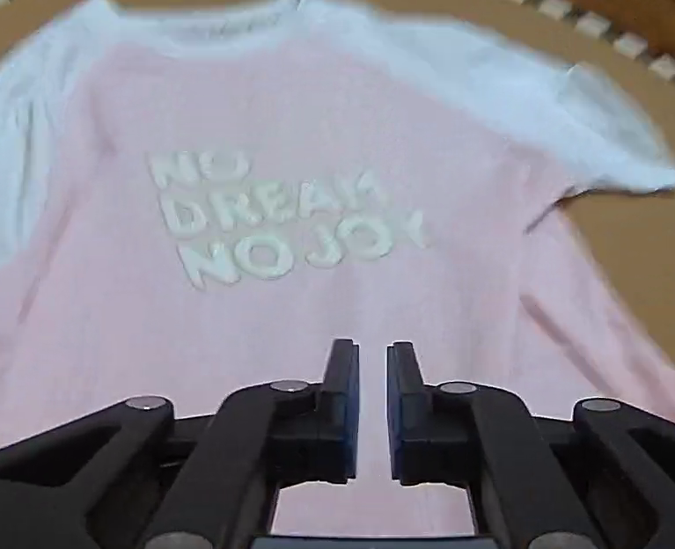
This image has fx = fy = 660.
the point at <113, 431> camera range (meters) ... 0.093
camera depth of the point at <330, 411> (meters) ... 0.108
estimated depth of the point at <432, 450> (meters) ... 0.100
